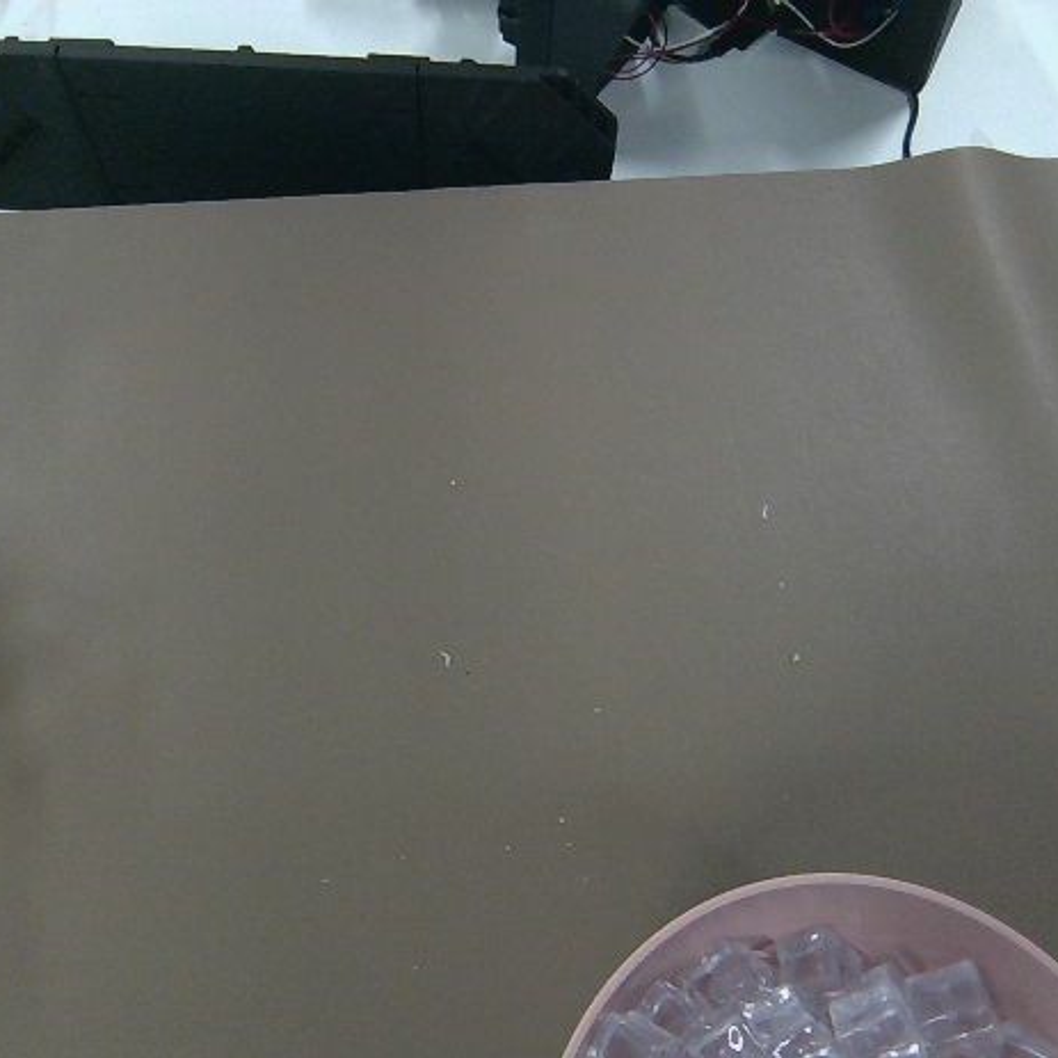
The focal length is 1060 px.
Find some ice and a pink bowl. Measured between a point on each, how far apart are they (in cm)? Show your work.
Ice: pixel (949, 995), depth ≈ 35.8 cm
Pink bowl: pixel (899, 919), depth ≈ 35.9 cm
Difference across the image ≈ 3.0 cm
Depth difference = 35.9 - 35.8 = 0.1 cm
Distance = √(difference across the image² + depth difference²) = √(3.0² + 0.1²) = 3.0 cm
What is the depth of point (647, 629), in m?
0.47
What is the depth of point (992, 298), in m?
0.55
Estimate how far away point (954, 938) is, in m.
0.35
